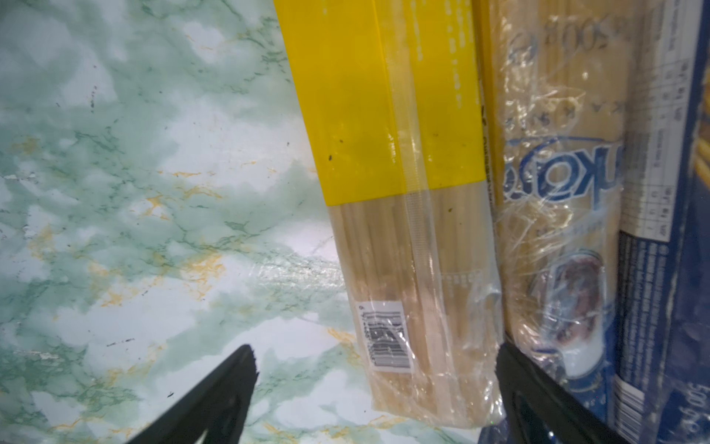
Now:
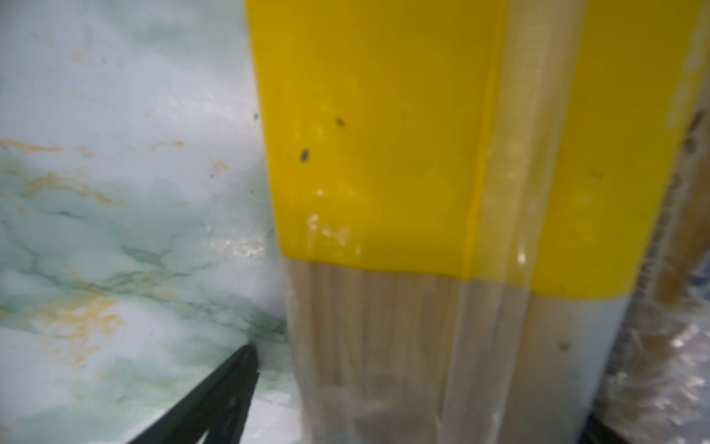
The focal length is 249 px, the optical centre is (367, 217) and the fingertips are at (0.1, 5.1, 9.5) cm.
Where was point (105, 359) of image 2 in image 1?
[214, 293]
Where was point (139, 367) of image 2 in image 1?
[232, 298]
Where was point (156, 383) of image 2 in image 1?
[241, 309]
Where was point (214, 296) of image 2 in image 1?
[271, 247]
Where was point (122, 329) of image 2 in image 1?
[224, 273]
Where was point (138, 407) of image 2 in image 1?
[231, 327]
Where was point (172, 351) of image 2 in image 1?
[249, 286]
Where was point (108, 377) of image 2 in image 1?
[216, 306]
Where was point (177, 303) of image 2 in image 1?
[253, 253]
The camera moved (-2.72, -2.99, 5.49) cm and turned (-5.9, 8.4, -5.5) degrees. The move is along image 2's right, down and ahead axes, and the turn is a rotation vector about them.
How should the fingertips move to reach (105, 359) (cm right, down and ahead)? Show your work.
Match in image 1: (214, 293)
Lens distortion: small
Corrected for the turn = (214, 293) rotated by (5.9, -8.4, 5.5) degrees = (157, 255)
Shift in y = 255 - 359 = -104 px
Pixels from centre = 255 - 217 = 38 px
Depth = (focal length × move down - pixels from centre × move ahead) / shift = (249 × (-2.99) - 38 × 5.49) / (-104) = (-744.51 - 208.62) / (-104) = -953.13 / (-104) = 9.2 cm
Right of the camera ≈ -9.7 cm
Down from the camera ≈ 4.9 cm
From the fingertips = (right, down, depth) - fingertips = (-9.7, 4.9, 9.2) - (0.1, 5.1, 9.5) = (-9.8, -0.2, -0.3) cm
Between the fingers? no
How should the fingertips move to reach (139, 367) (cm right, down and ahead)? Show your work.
Match in image 1: (232, 298)
Lens distortion: small
Corrected for the turn = (232, 298) rotated by (5.9, -8.4, 5.5) degrees = (178, 261)
Shift in y = 261 - 367 = -106 px
Pixels from centre = 261 - 217 = 44 px
Depth = (focal length × move down - pixels from centre × move ahead) / shift = (249 × (-2.99) - 44 × 5.49) / (-106) = (-744.51 - 241.56) / (-106) = -986.07 / (-106) = 9.3 cm
Right of the camera ≈ -8.6 cm
Down from the camera ≈ 5.3 cm
From the fingertips = (right, down, depth) - fingertips = (-8.6, 5.3, 9.3) - (0.1, 5.1, 9.5) = (-8.7, 0.2, -0.2) cm
Between the fingers? no
